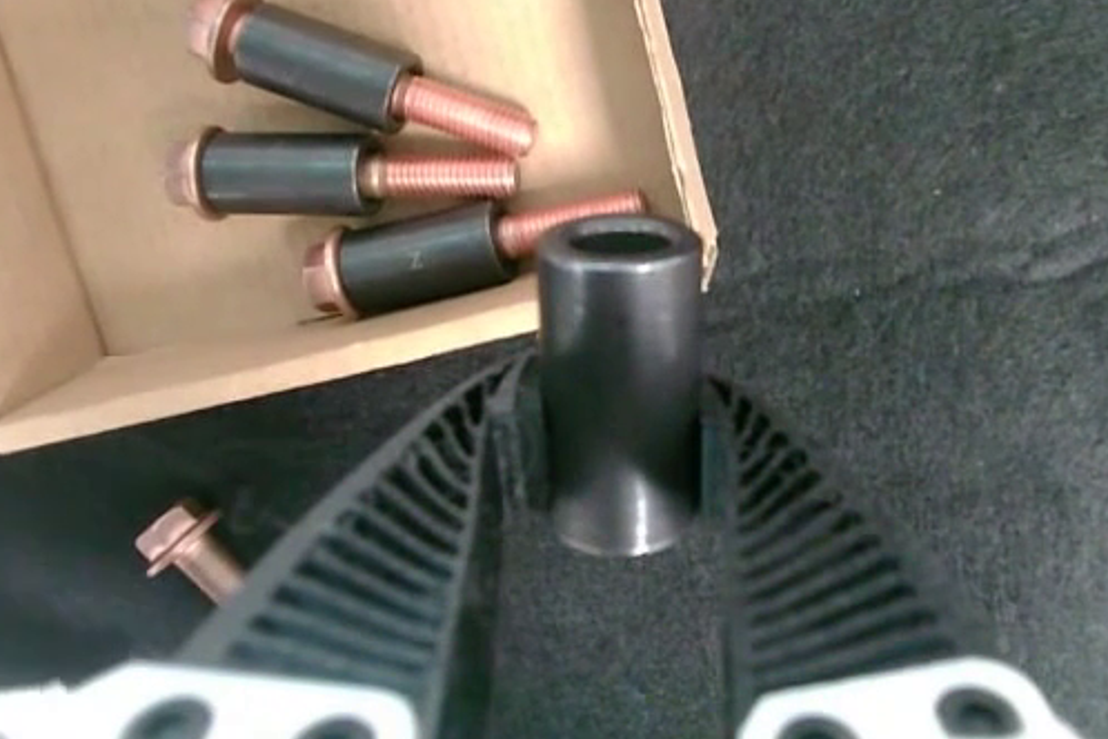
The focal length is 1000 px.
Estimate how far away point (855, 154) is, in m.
0.212
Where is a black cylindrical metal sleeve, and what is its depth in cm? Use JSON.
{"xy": [617, 277], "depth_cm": 11.4}
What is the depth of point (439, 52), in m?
0.219
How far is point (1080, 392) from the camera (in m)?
0.213
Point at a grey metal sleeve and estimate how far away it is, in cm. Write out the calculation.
Location: (341, 72)
Endpoints: (234, 36), (392, 90)
Span in pixels = √((392 - 234)² + (90 - 36)²) = 167 px
True span ≈ 3.5 cm
Distance from the camera = focal length · true span / span in pixels = 1000 · 3.5 / 167 = 21.0 cm
